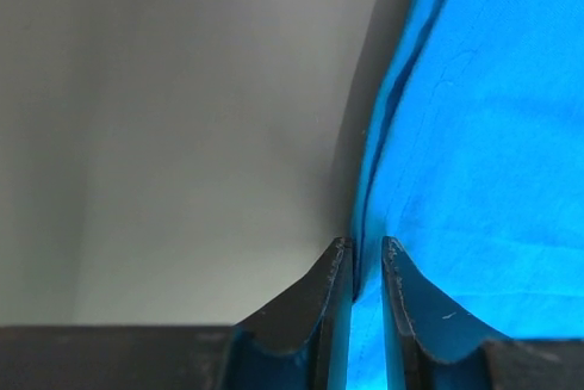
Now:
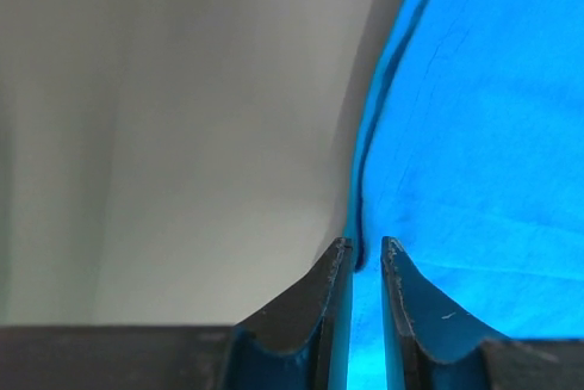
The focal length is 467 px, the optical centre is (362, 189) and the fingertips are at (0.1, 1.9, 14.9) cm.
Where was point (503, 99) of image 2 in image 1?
[509, 118]
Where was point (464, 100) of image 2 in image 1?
[470, 121]
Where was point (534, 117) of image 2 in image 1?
[541, 135]
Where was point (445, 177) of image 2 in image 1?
[449, 201]
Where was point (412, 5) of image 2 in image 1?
[419, 23]
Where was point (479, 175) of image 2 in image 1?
[486, 198]
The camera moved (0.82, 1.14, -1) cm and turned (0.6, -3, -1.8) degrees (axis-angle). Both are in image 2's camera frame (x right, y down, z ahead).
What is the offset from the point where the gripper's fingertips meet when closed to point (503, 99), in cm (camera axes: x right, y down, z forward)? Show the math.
Match in image 1: (509, 118)
Lens distortion: small
Without the rotation = (509, 118) rotated by (-0.6, 3, 1.8) degrees = (538, 127)
Disparity in x = 538 − 503 = 35 px
Pixels from centre = 538 − 362 = 176 px
Depth = (focal length × move right − pixels from centre × move ahead) ÷ disparity = (467 × 0.82 − 176 × (-1)) ÷ 35 = (382.94 − (-176)) ÷ 35 = 558.94 ÷ 35 = 16.0 cm
Right of the camera = (x − centre x) × depth ÷ focal length = (503 − 362) × 16.0 ÷ 467 = 4.8 cm
Down from the camera = (y − centre y) × depth ÷ focal length = (99 − 189) × 16.0 ÷ 467 = -3.1 cm
Offset = (right, down, depth) − fingertips = (4.8, -3.1, 16.0) − (0.1, 1.9, 14.9) = (4.7, -5.0, 1.1) cm
Would closing now pinch that exact spot? no
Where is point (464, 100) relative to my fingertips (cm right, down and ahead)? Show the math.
Match in image 1: (470, 121)
Lens distortion: small
Without the rotation = (470, 121) rotated by (-0.6, 3, 1.8) degrees = (498, 129)
Disparity in x = 498 − 464 = 34 px
Pixels from centre = 498 − 362 = 136 px
Depth = (focal length × move right − pixels from centre × move ahead) ÷ disparity = (467 × 0.82 − 136 × (-1)) ÷ 34 = (382.94 − (-136)) ÷ 34 = 518.94 ÷ 34 = 15.3 cm
Right of the camera = (x − centre x) × depth ÷ focal length = (464 − 362) × 15.3 ÷ 467 = 3.3 cm
Down from the camera = (y − centre y) × depth ÷ focal length = (100 − 189) × 15.3 ÷ 467 = -2.9 cm
Offset = (right, down, depth) − fingertips = (3.3, -2.9, 15.3) − (0.1, 1.9, 14.9) = (3.2, -4.8, 0.4) cm
Would closing now pinch that exact spot? no
